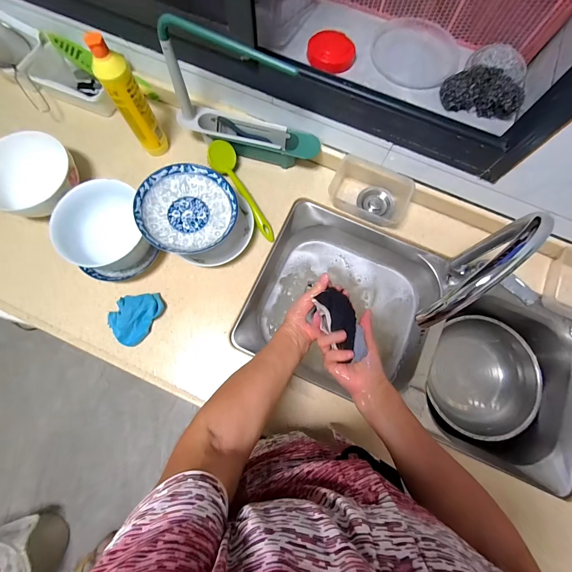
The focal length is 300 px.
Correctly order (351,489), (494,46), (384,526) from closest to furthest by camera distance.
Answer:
(384,526), (351,489), (494,46)

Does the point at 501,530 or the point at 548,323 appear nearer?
the point at 501,530

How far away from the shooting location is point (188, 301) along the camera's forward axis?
61.6 centimetres

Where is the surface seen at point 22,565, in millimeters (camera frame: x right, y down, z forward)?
(-831, 882, 935)

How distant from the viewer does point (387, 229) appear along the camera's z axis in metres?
0.664

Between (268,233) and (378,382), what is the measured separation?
378mm

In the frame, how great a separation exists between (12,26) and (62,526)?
165.0 cm

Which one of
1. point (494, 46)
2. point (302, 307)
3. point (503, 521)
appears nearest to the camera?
point (503, 521)

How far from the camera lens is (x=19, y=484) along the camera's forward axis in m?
1.244

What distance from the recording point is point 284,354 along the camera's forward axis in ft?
1.477

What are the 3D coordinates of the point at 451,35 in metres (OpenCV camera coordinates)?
(0.342, -0.516, 0.611)

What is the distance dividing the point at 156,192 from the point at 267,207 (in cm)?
23.5

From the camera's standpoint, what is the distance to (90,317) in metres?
0.606

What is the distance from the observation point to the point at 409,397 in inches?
23.57

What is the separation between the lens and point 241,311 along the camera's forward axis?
617 millimetres

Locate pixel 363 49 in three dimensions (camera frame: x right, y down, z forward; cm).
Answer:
(15.6, -47.7, 59.6)

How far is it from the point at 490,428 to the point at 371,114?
2.427ft

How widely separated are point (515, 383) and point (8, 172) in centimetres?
119.5

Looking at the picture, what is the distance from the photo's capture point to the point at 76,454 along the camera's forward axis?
122.0 cm

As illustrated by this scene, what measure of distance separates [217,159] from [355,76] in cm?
32.2

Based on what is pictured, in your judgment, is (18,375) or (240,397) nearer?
(240,397)

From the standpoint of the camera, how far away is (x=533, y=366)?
2.267ft
